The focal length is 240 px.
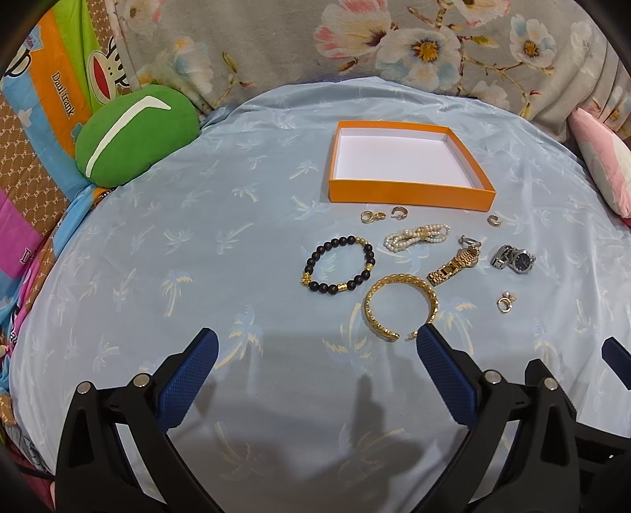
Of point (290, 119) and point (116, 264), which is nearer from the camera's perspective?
point (116, 264)

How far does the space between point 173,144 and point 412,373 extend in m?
0.628

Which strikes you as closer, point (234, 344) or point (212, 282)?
point (234, 344)

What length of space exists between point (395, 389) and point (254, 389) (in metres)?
0.099

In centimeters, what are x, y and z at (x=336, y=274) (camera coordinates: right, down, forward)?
(1.8, 1.6, 21.2)

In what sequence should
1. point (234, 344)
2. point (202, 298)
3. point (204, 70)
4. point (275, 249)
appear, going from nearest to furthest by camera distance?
1. point (234, 344)
2. point (202, 298)
3. point (275, 249)
4. point (204, 70)

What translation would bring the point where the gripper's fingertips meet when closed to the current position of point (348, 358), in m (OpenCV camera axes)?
(0.024, 0.038, 0.032)

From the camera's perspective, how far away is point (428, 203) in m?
0.257

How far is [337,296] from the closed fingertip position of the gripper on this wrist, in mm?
69

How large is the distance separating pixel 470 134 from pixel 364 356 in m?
0.472

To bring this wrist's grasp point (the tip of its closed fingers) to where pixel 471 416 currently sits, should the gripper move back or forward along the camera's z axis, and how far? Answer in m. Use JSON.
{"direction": "back", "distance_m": 0.077}

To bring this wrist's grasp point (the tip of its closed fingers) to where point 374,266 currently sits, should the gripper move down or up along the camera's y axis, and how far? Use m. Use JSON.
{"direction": "up", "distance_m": 0.026}

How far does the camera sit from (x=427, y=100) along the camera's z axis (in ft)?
1.325

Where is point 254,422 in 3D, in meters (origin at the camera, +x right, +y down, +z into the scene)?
(-0.042, 0.115, 0.136)

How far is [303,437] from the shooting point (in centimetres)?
12.7

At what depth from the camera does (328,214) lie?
0.872 ft

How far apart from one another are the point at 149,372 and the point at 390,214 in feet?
0.953

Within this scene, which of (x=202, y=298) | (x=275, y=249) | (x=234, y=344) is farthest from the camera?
(x=275, y=249)

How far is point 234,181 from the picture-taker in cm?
34.0

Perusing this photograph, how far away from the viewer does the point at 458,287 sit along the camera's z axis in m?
0.188

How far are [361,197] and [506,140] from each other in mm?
393

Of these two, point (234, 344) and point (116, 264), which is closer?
point (234, 344)

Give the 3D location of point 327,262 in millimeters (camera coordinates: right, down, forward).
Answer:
(11, 6, 222)

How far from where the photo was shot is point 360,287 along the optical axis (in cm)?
20.1

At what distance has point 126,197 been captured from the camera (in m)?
0.379

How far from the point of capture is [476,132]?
0.370 m

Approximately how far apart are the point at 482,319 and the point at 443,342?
115 mm
